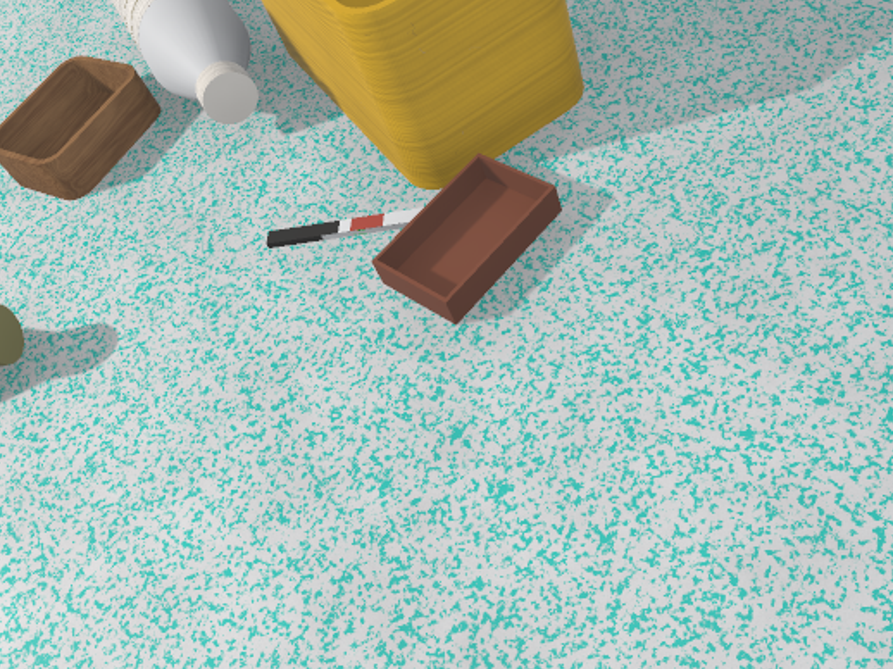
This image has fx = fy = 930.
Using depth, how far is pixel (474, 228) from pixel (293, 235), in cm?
9.4 cm
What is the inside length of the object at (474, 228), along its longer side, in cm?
7.2 cm
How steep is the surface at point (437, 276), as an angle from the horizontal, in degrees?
0 degrees
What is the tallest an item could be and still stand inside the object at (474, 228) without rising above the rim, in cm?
1.4 cm
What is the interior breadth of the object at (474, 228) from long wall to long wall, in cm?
4.4 cm
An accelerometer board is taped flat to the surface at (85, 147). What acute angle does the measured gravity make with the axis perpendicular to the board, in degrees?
89 degrees
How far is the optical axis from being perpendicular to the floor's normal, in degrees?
50 degrees
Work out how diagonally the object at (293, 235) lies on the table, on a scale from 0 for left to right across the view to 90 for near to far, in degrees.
4 degrees
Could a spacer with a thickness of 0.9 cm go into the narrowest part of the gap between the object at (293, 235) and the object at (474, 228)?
no
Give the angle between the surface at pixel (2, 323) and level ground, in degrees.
90 degrees
